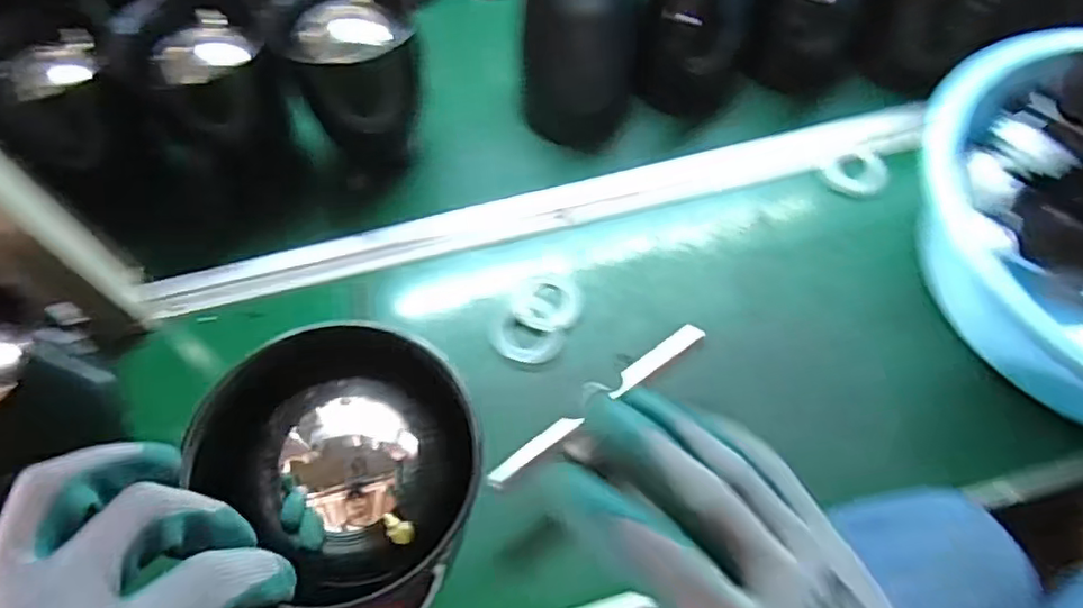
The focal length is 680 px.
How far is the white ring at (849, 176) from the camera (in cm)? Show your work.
Endpoints: (818, 173), (889, 173)
True span ≈ 7.3 cm
Span in the image = 889 − 818 = 71 px
Depth = focal length × true span / span in the image = 680 × 7.3 / 71 = 69.9 cm
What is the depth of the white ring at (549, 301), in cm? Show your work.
Endpoints: (509, 305), (582, 305)
True span ≈ 6.8 cm
Span in the image = 582 − 509 = 73 px
Depth = focal length × true span / span in the image = 680 × 6.8 / 73 = 63.3 cm
